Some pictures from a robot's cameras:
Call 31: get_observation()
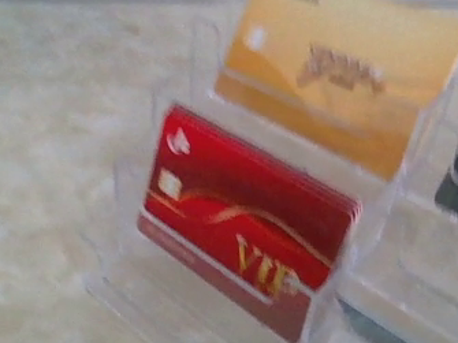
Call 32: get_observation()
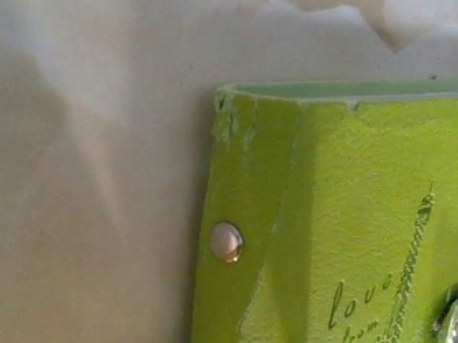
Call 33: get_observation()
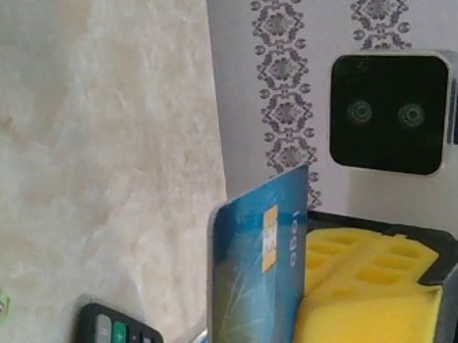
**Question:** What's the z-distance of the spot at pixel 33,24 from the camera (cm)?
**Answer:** 35.4 centimeters

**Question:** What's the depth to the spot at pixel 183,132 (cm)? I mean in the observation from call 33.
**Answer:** 57.5 centimeters

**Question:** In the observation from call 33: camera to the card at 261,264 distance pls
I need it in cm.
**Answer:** 8.7 centimeters

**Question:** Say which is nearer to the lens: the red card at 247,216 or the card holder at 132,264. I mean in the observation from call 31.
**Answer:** The red card

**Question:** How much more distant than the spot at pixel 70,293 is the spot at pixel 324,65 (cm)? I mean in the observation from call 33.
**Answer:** 33.9 centimeters

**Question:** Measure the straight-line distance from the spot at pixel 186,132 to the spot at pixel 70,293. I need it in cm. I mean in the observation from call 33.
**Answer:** 25.9 centimeters

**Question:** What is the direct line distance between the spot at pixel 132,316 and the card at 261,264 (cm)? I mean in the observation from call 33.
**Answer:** 37.7 centimeters

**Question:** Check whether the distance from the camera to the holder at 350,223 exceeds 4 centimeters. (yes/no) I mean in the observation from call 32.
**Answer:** Yes

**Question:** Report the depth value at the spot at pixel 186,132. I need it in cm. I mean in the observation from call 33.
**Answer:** 58.4 centimeters

